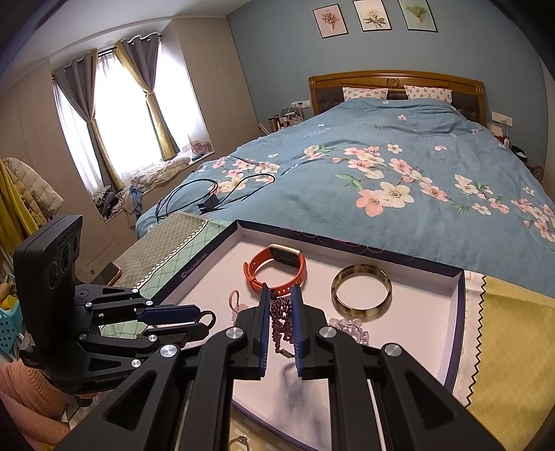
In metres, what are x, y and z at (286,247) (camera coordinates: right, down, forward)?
(0.009, 0.008, 0.242)

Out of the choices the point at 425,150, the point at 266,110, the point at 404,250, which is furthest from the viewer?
the point at 266,110

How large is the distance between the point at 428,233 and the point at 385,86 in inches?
73.51

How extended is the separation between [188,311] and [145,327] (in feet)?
0.382

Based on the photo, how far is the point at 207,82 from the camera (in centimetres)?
187.2

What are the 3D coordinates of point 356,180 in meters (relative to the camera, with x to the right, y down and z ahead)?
(0.188, -0.145, 0.476)

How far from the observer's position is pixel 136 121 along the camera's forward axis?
1.732 metres

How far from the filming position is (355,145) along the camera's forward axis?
0.671 meters

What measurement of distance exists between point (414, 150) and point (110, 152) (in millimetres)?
2585

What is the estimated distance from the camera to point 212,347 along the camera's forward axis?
6.9 centimetres

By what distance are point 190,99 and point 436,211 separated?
2572 mm

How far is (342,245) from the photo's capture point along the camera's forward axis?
0.735 feet

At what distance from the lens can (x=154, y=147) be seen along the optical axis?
203.4 centimetres

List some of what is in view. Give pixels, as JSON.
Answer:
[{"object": "black cable", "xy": [208, 194]}, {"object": "purple bead bracelet", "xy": [282, 321]}]

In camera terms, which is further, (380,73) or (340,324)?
(380,73)

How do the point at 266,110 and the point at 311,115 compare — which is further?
the point at 266,110

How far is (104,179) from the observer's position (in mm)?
1604

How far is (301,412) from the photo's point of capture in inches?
4.92
